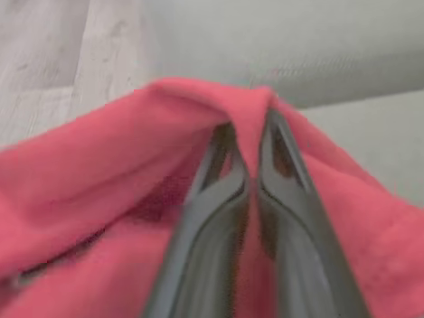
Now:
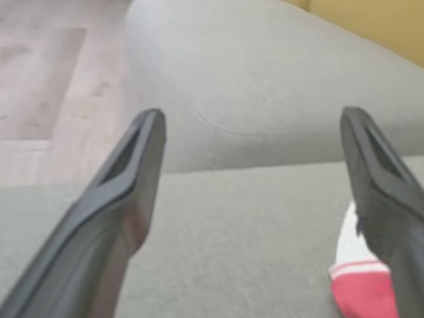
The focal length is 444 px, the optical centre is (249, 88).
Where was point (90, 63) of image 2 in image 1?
[104, 2]
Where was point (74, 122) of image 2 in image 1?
[95, 65]
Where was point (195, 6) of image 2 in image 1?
out of view
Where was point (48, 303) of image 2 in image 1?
on the gripper
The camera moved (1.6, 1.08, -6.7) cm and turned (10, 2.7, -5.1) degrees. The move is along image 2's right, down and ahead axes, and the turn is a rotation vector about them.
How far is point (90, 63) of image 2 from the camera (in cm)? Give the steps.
Same point in image 1: (104, 2)
Lens distortion: small
Without the rotation = (104, 2) rotated by (-10, -2.7, 5.1) degrees = (89, 66)
Parallax in y = 66 - 63 = 3 px, too small to triangulate
Depth by eye ≈ 175.0 cm
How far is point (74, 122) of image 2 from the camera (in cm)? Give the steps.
Same point in image 1: (95, 65)
Lens distortion: small
Without the rotation = (95, 65) rotated by (-10, -2.7, 5.1) degrees = (70, 128)
Parallax in y = 128 - 122 = 6 px, too small to triangulate
Depth by eye ≈ 126.3 cm
